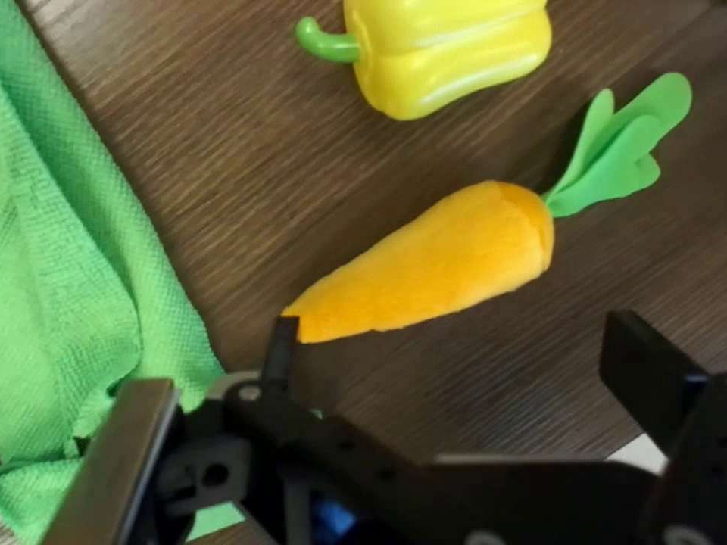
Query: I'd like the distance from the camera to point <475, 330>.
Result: roughly 0.251 meters
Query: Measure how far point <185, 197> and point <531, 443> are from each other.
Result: roughly 0.200 meters
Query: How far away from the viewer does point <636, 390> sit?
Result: roughly 0.149 meters
